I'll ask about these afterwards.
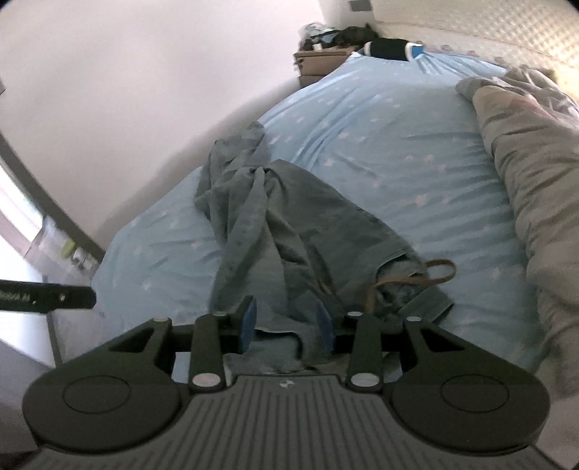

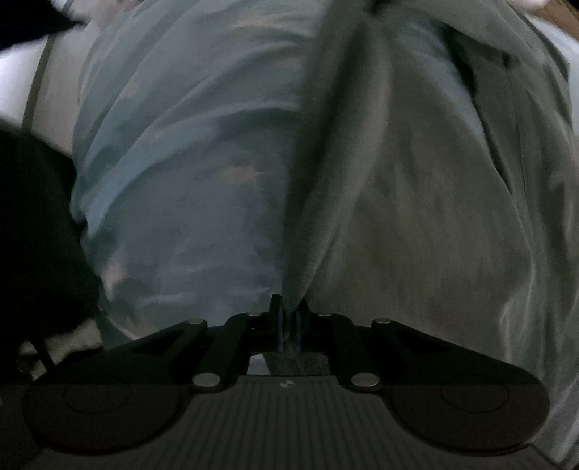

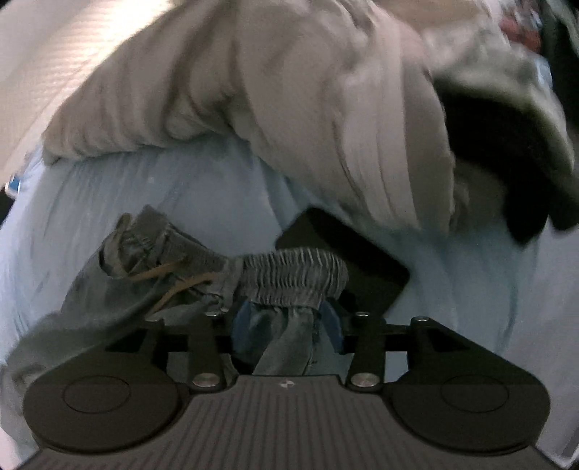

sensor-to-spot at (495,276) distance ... 203 mm
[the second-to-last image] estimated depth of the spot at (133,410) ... 40 mm
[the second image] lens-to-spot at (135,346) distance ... 66 mm
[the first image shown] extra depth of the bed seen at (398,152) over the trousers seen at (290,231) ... 82 mm
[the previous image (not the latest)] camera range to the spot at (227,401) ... 50 mm
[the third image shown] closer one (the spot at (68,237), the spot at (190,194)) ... the spot at (190,194)
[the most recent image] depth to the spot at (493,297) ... 197 mm
